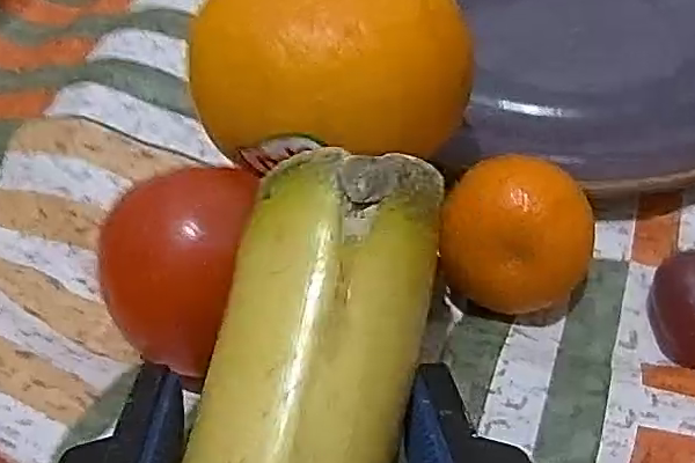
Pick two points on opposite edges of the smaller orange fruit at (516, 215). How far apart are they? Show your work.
True span ≈ 3.3 cm
Edges: (516, 155), (516, 314)
Apparent span = 314 − 155 = 159 px
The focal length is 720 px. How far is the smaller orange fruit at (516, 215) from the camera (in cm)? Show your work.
Distance from the camera = focal length × true span / apparent span = 720 × 3.3 / 159 = 14.9 cm
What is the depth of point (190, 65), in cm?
15.7
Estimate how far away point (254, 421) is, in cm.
9.9
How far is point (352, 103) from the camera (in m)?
0.133
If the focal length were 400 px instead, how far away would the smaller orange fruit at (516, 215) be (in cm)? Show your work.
Distance from the camera = focal length × true span / apparent span = 400 × 3.3 / 159 = 8.3 cm
